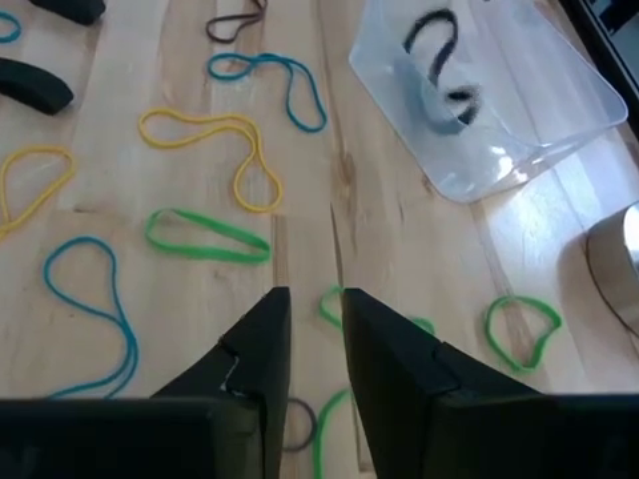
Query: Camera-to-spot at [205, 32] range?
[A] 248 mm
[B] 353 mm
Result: B
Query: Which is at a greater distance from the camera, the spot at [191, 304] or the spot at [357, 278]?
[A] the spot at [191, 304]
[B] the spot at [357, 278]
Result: B
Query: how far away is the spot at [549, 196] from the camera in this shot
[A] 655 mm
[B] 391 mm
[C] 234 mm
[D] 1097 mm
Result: B
